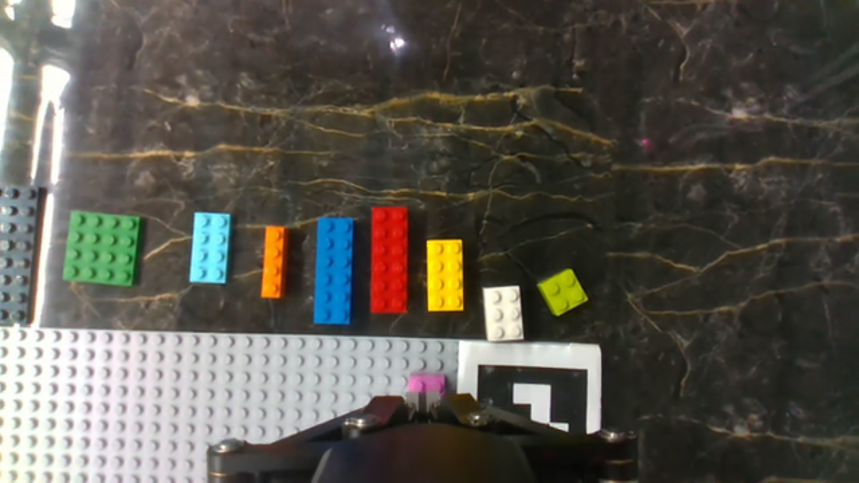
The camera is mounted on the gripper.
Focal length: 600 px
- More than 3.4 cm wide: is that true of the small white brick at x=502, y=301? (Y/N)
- N
